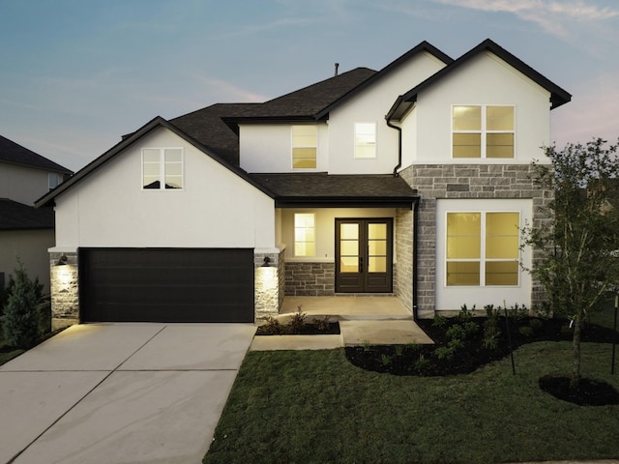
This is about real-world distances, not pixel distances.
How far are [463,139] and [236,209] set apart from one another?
6.28 m

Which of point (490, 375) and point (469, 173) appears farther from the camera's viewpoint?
point (469, 173)

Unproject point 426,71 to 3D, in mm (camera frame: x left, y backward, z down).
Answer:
(-3652, -10820, -5047)

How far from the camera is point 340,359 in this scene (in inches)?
261

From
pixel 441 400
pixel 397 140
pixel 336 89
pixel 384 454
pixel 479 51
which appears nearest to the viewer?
pixel 384 454

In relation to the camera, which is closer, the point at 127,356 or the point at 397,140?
the point at 127,356

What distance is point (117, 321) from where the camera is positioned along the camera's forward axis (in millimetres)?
9352

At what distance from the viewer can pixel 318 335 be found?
319 inches

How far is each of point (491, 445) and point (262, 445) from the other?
2.61 metres

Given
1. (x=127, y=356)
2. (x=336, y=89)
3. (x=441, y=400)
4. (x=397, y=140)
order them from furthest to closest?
(x=336, y=89) → (x=397, y=140) → (x=127, y=356) → (x=441, y=400)

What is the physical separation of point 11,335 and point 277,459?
7321 mm

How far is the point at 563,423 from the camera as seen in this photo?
433cm

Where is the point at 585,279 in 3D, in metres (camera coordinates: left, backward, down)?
(-4.25, -5.31, 0.74)

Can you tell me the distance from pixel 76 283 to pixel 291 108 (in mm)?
8174

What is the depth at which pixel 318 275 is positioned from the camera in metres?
11.3

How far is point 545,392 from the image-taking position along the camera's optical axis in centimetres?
516

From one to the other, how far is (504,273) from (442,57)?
670 centimetres

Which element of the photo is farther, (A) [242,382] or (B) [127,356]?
(B) [127,356]

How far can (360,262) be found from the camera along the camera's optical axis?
37.2ft

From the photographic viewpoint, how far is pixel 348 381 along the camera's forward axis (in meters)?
5.67

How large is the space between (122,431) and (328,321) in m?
5.35

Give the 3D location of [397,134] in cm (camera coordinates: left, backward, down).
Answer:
(-278, -1085, -305)

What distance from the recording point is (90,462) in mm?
3807
